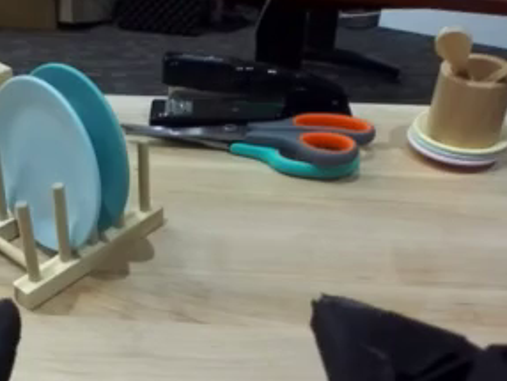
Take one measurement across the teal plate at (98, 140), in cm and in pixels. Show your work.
True size ~ 10.0 cm
Opposite edges: (61, 65), (124, 215)
Size in pixels = sqrt((124 - 61)**2 + (215 - 65)**2) = 163 px
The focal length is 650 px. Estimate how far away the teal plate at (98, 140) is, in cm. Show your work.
Distance = focal length * true size / size in pixels = 650 * 10.0 / 163 = 39.9 cm
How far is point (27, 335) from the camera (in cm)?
39.2
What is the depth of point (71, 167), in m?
0.393
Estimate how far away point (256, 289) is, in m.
0.425
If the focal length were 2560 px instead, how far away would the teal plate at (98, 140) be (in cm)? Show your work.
Distance = focal length * true size / size in pixels = 2560 * 10.0 / 163 = 157.1 cm
